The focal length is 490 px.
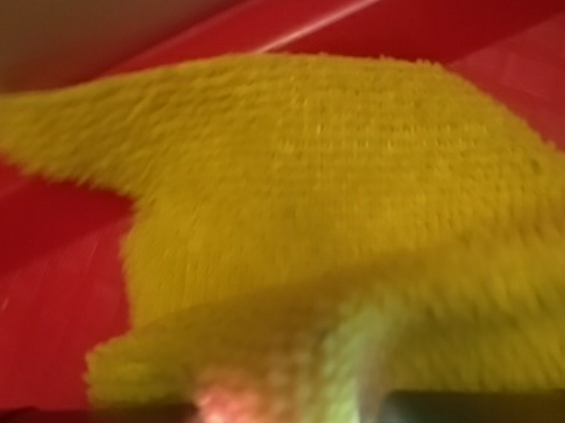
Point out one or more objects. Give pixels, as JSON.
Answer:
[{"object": "yellow cloth", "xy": [386, 212]}]

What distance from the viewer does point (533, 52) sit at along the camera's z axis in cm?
10.0

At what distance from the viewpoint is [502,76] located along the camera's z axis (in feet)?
0.326

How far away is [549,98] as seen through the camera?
0.098 meters

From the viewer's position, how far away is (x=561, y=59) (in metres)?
0.099
